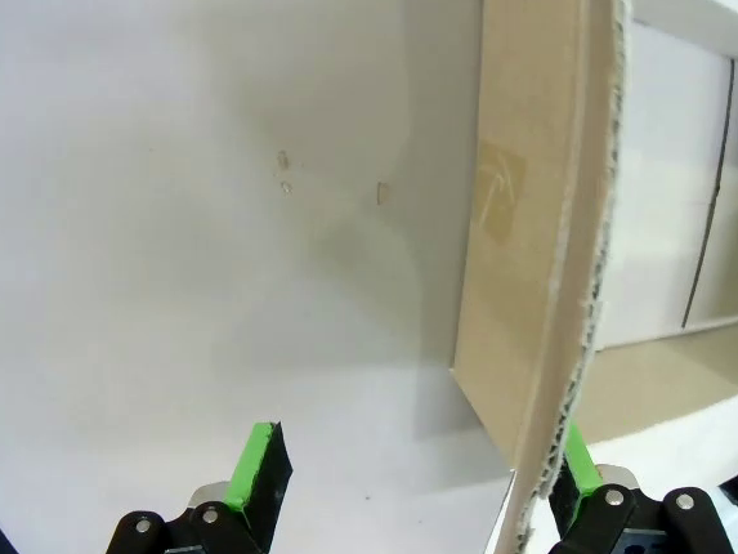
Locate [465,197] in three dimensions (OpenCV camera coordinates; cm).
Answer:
(5.7, -4.7, 26.9)

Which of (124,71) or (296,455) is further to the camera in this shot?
(296,455)

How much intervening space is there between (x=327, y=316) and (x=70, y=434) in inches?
8.31

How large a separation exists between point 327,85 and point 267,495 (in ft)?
0.642

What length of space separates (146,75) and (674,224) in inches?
14.51

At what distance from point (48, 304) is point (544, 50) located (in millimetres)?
296

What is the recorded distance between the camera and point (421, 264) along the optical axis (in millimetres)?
280

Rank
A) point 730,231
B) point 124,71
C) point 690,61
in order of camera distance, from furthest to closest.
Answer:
point 730,231, point 690,61, point 124,71

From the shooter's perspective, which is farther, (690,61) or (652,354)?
(652,354)

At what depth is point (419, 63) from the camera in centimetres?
23.3

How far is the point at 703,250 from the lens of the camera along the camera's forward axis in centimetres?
32.1

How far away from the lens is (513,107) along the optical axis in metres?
0.199

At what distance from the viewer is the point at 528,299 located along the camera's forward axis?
0.637 feet

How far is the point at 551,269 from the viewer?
0.172 meters

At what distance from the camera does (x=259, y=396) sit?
29.3 cm

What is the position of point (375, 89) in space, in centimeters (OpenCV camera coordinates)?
(0.3, -10.0, 23.4)

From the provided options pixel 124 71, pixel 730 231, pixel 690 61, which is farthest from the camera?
pixel 730 231

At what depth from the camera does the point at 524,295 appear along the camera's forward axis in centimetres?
19.8

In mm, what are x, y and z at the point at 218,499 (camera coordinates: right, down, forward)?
(-37, 53, 100)

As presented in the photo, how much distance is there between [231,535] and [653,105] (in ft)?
1.098

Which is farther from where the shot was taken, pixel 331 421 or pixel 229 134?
pixel 331 421

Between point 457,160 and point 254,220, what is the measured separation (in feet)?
0.392

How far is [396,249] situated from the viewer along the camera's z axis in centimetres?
27.3
